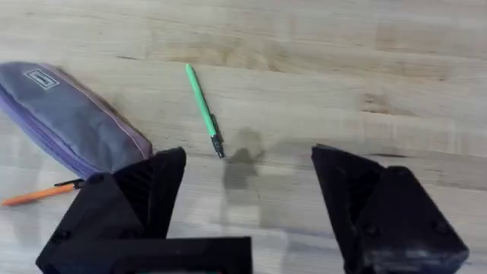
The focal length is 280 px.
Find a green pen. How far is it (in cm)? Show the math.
Pixel: (208, 117)
Edges: (188, 64), (223, 156)
Size in pixels = √((223 − 188)² + (156 − 64)²) = 98 px
Actual size ≈ 14.5 cm
Distance from the camera = focal length × actual size / size in pixels = 280 × 14.5 / 98 = 41.4 cm
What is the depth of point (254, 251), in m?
0.385
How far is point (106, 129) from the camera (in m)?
0.358
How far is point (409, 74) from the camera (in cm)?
39.3
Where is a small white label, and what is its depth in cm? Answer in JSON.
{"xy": [39, 77], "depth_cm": 36.5}
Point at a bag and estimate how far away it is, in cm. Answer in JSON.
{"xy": [70, 122], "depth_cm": 33.3}
